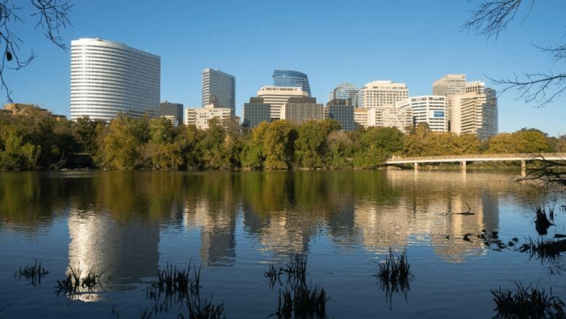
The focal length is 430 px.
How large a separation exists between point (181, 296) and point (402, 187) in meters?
34.0

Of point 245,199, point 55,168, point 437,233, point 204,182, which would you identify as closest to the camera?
point 437,233

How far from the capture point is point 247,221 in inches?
770

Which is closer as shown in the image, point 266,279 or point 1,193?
point 266,279

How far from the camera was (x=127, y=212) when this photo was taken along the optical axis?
22.0 metres

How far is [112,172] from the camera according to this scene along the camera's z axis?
69.6 metres

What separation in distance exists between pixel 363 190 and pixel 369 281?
2692cm

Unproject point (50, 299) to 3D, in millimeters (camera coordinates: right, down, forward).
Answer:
(-4823, 2912, 8938)

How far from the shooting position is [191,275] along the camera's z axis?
10641 millimetres

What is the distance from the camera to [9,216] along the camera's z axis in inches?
796

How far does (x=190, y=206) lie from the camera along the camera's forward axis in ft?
81.6

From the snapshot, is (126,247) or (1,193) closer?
(126,247)

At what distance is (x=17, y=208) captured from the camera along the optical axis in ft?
75.8

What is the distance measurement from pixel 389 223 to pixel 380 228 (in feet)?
4.35

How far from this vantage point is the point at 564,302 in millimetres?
8586

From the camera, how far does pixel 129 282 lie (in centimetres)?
1030

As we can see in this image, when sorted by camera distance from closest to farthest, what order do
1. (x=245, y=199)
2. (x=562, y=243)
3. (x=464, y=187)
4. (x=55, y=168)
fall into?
1. (x=562, y=243)
2. (x=245, y=199)
3. (x=464, y=187)
4. (x=55, y=168)

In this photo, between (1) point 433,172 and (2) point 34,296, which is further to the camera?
(1) point 433,172

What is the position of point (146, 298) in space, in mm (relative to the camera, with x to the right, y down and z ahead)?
(-2890, 2952, 9109)

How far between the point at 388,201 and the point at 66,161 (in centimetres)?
6887

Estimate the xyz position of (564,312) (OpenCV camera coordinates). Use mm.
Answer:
(5139, 2790, 7867)

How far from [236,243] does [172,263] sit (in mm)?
3113

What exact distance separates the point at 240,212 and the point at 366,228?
7.37 metres
